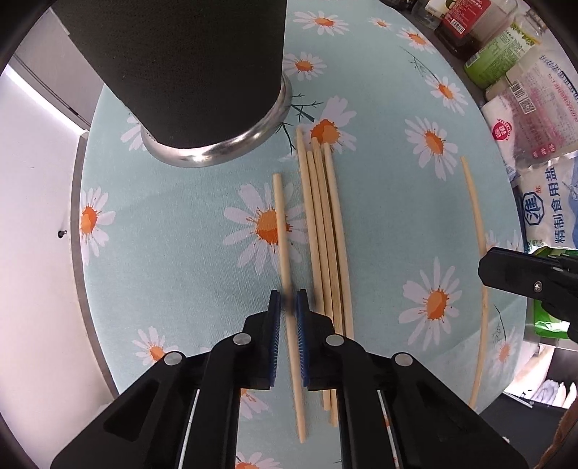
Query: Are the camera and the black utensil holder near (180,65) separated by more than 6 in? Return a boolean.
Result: false
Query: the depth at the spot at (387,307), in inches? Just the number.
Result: 5.3
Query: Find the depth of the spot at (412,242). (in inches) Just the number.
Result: 5.5
